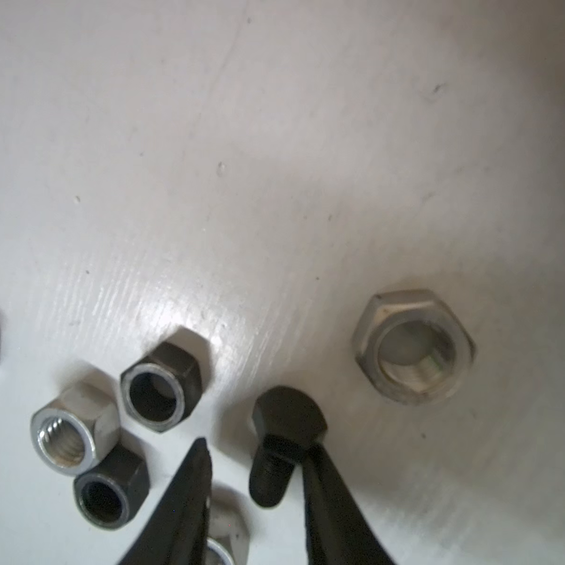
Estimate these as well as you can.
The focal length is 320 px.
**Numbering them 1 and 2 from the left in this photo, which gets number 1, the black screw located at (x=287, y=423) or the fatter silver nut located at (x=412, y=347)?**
The black screw

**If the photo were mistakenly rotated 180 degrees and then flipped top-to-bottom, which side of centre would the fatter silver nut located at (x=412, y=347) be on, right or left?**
Left

